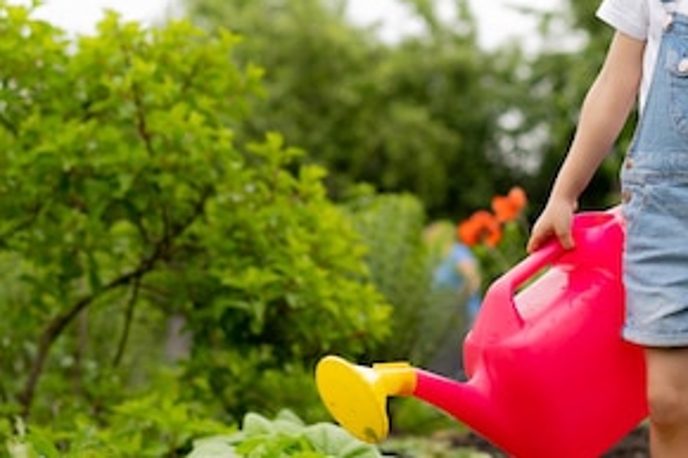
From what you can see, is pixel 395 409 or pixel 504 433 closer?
pixel 504 433

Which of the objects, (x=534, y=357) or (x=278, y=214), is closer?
(x=534, y=357)

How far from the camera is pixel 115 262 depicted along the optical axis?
16.6ft

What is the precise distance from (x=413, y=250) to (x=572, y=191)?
13.5 ft

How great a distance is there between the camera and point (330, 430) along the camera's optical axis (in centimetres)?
365

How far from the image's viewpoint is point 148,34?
16.3ft

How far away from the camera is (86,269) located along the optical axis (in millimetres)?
4994

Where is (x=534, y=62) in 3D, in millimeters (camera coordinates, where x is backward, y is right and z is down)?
(-16041, 1801, -1566)

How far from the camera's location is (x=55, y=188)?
15.6 feet

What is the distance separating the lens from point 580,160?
3.11 m

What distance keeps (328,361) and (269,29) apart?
14268mm

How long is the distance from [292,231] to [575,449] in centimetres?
192

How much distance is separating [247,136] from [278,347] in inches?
413

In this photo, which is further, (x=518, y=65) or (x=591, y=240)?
(x=518, y=65)

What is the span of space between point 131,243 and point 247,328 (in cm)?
43

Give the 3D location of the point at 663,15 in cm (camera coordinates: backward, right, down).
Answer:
(-298, 56, -38)

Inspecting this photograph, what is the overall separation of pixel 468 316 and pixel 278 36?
9102mm

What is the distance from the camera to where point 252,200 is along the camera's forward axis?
491 centimetres

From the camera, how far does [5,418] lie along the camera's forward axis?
187 inches

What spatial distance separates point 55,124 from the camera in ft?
15.4

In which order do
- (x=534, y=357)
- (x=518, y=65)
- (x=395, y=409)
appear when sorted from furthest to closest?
(x=518, y=65) > (x=395, y=409) > (x=534, y=357)

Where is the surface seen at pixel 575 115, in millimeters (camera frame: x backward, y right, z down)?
(-14619, 1988, -978)

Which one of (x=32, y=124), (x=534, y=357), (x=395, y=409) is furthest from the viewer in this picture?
(x=395, y=409)
